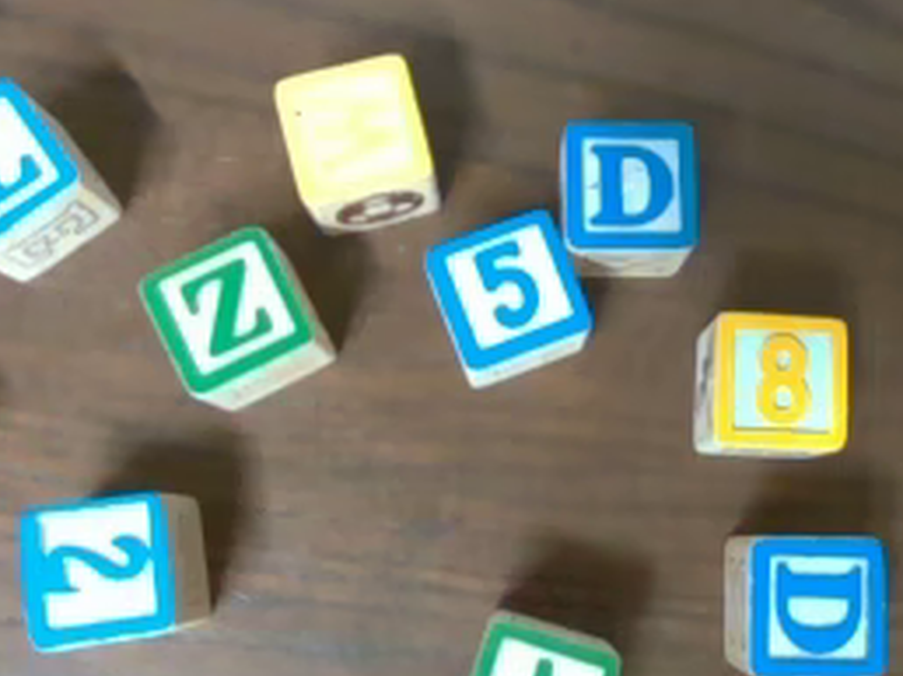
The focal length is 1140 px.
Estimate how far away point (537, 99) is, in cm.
29.6
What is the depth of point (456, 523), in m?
0.277
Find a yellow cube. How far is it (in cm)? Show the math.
Position in the image: (348, 106)
Endpoints: (338, 69), (377, 225)
Size in pixels = sqrt((377 - 338)^2 + (225 - 69)^2) = 161 px
Actual size: about 3.7 cm
Distance = focal length * actual size / size in pixels = 1140 * 3.7 / 161 = 26.2 cm
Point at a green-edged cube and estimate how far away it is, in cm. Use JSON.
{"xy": [547, 674], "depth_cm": 24.5}
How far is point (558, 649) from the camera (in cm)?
24.6
